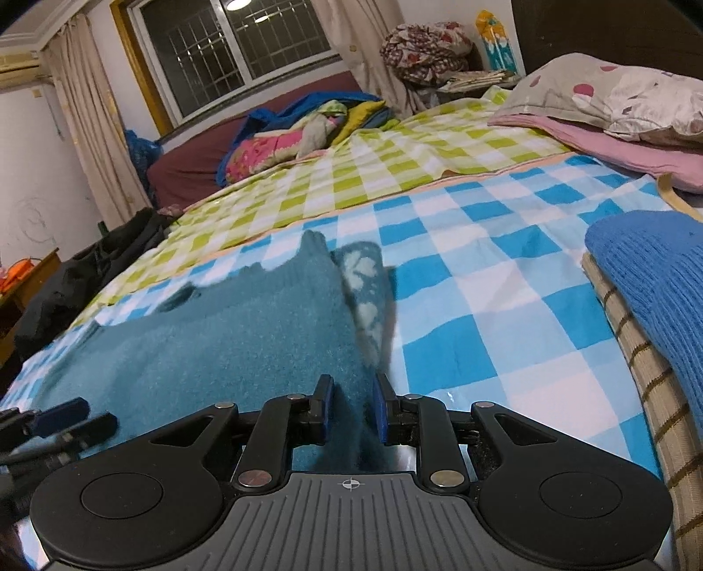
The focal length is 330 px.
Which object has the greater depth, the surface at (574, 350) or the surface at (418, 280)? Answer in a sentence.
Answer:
The surface at (418, 280) is more distant.
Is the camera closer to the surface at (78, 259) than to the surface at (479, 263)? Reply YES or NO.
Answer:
NO
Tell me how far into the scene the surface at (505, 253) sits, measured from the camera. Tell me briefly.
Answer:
Estimated at 272 mm.
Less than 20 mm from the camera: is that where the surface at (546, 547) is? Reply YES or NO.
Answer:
NO
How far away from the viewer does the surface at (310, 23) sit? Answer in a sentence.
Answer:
The depth is 1622 mm.
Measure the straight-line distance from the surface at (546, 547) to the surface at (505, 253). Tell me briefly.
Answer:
Estimated: 274 mm.
